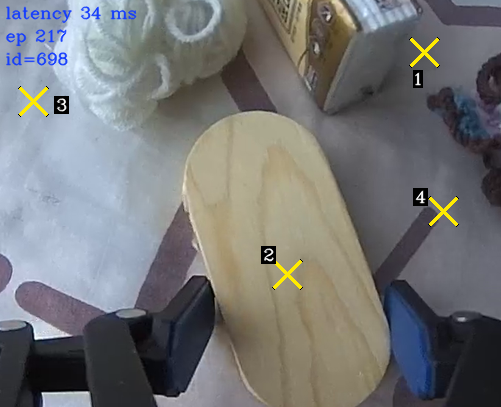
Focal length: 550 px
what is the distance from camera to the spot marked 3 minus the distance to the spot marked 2 Approximately 3.8 cm.
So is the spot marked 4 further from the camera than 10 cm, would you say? Yes.
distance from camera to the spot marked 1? Approximately 19.7 cm.
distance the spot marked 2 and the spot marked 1 Approximately 10.9 cm.
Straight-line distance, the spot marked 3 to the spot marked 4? Approximately 15.0 cm.
